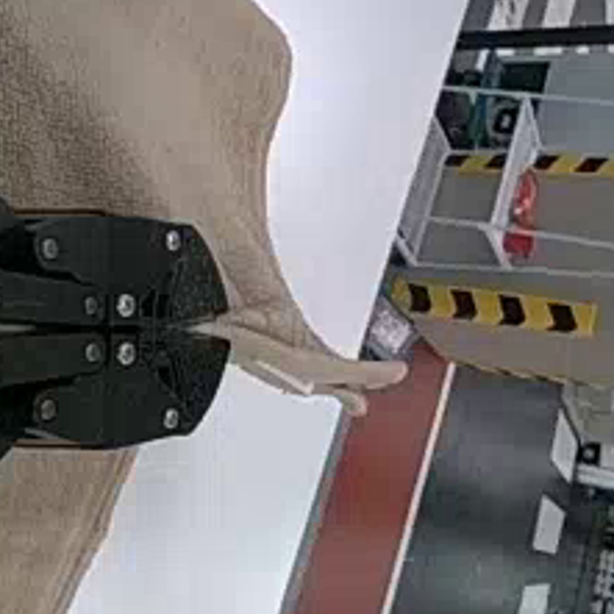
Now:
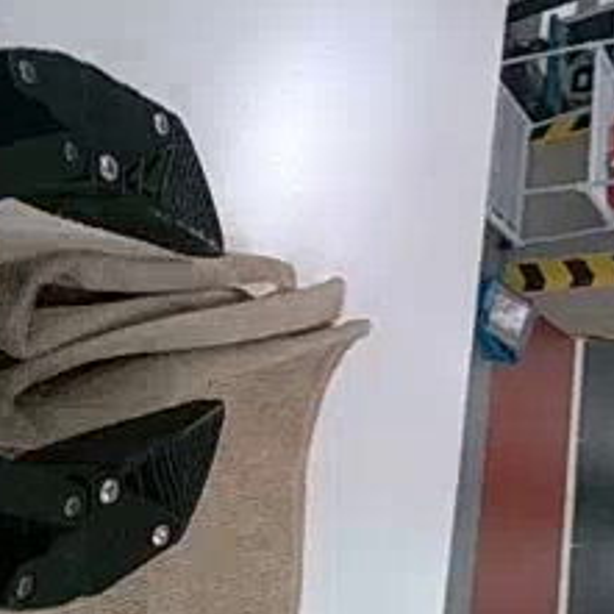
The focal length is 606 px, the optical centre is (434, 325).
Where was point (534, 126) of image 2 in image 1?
[452, 152]
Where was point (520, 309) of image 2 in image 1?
[402, 329]
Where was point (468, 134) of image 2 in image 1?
[380, 207]
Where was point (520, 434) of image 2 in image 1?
[377, 446]
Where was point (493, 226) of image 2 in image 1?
[395, 247]
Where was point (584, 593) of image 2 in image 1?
[408, 605]
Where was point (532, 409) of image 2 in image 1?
[393, 423]
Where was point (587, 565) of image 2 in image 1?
[416, 578]
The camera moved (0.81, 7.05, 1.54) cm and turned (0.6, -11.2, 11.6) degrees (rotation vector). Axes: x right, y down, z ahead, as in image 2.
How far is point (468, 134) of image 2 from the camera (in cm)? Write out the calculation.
In image 1: (380, 207)
Lens distortion: small
Corrected for the turn = (380, 207) rotated by (-0.6, 11.2, -11.6) degrees = (476, 215)
Shift in y = 215 - 134 = 81 px
Pixels from centre = 215 - 325 = -110 px
Depth = (focal length × move down - pixels from centre × move ahead) / shift = (606 × 7.05 - (-110) × 1.54) / 81 = (4272.3 - (-169.4)) / 81 = 4441.7 / 81 = 54.8 cm
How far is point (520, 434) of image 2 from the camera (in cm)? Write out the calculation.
In image 1: (377, 446)
Lens distortion: small
Corrected for the turn = (377, 446) rotated by (-0.6, 11.2, -11.6) degrees = (521, 450)
Shift in y = 450 - 434 = 16 px
Pixels from centre = 450 - 325 = 125 px
Depth = (focal length × move down - pixels from centre × move ahead) / shift = (606 × 7.05 - 125 × 1.54) / 16 = (4272.3 - 192.5) / 16 = 4079.8 / 16 = 255.0 cm
